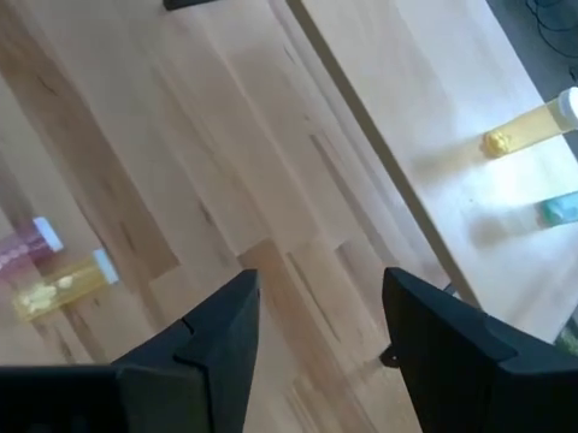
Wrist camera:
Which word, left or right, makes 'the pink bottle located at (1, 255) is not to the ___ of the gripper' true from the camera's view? right
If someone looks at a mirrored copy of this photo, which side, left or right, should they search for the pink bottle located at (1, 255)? right
